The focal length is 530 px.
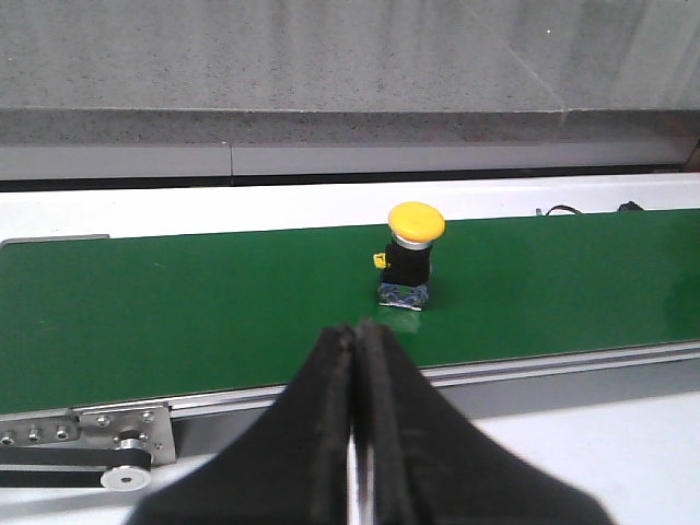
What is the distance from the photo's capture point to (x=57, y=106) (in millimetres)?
506

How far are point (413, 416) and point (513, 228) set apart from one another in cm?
41.9

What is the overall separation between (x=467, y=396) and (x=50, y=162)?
0.46 m

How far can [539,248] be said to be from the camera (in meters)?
0.46

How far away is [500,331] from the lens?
1.251 ft

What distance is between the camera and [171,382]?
32.8cm

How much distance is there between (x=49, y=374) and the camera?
1.061ft

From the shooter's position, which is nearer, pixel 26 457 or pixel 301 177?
pixel 26 457

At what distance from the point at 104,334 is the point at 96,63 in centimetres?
36.0

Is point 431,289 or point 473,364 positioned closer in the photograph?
point 473,364

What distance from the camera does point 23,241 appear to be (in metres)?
0.41

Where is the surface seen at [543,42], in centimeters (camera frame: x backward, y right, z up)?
(-77.0, 27.4, 27.9)

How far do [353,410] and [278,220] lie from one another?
466 millimetres

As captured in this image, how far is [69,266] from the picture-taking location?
1.287ft

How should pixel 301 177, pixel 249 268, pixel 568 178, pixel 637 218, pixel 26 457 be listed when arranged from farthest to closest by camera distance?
pixel 568 178, pixel 301 177, pixel 637 218, pixel 249 268, pixel 26 457

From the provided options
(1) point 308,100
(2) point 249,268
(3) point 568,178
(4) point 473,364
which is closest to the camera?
(4) point 473,364

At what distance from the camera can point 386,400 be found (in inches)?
3.31

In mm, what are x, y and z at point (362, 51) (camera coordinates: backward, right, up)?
(-681, 15, 236)

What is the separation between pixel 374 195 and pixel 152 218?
239mm

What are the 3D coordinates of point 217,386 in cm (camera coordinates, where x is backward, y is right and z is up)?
(-32.8, -8.2, -9.1)

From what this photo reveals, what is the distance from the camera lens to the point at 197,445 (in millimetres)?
371

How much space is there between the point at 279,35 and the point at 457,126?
0.27 metres

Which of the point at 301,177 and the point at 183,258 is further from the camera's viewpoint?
the point at 301,177
